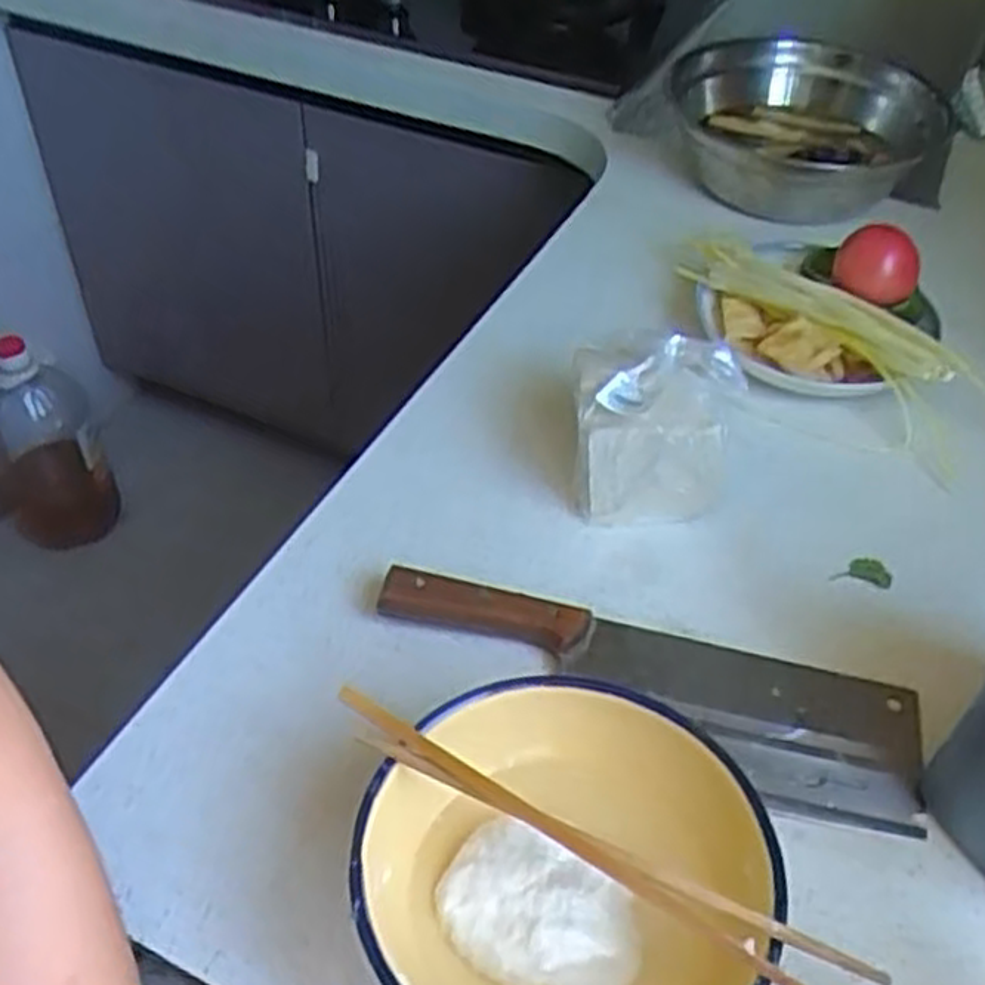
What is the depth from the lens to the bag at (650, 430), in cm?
62.8
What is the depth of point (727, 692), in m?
0.541
